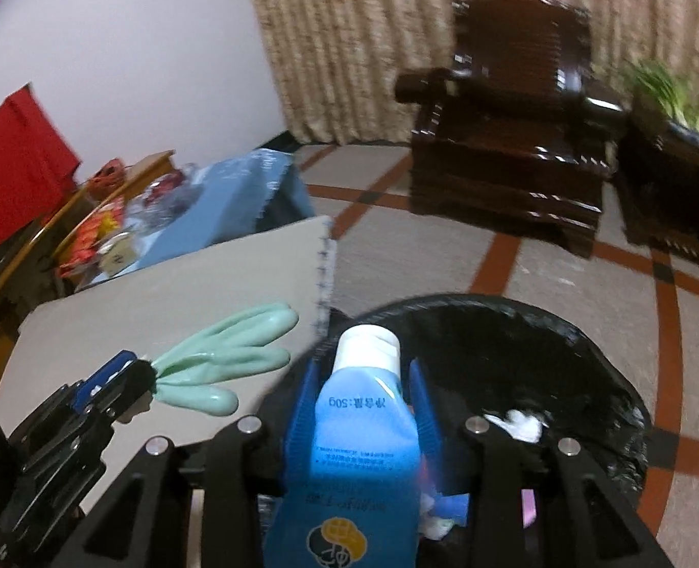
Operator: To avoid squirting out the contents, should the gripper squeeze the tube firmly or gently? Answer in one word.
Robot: Gently
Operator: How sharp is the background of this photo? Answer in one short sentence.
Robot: The background is somewhat soft and blurry.
Operator: Distance of the spot at column 215, row 83 from the lens? Measure in cm.
Robot: 173.2 cm
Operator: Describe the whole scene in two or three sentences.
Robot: A black gripper holds a blue tube with a white cap above a round bin lined with a black plastic bag, while a pale green rubbery piece with finger-like parts sticks out at the left. Beside the bin is a pale flat surface, with a blue cloth and assorted items behind it. In the background, a dark glossy wooden armchair stands on a tiled floor with reddish-brown stripes, in front of patterned curtains.
Operator: Is the spot at column 544, row 107 in excess of 70 cm from the lens? (yes/no)
Robot: Yes
Operator: Can you tell me which is farther away, the black-lined trash bin at column 592, row 364 or the blue white-capped tube at column 356, row 446?
Robot: The black-lined trash bin
